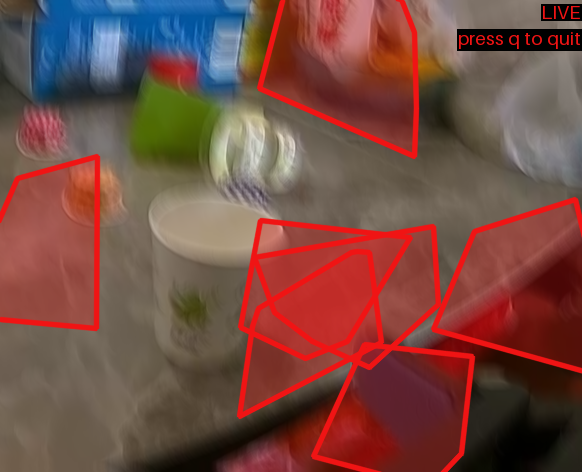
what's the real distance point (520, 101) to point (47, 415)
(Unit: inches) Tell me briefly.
Looks like 27.9 inches.
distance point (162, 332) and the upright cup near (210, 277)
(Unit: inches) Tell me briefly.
Roughly 2.3 inches.
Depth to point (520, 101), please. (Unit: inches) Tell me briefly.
Depth: 30.6 inches.
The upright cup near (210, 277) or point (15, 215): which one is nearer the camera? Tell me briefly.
The upright cup near (210, 277).
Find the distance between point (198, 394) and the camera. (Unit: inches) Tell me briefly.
The depth is 12.8 inches.
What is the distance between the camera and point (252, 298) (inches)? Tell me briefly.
That's 13.0 inches.
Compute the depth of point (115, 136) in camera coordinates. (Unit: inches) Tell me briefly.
The camera is 24.3 inches from point (115, 136).
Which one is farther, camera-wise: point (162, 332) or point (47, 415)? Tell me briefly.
It's point (162, 332).
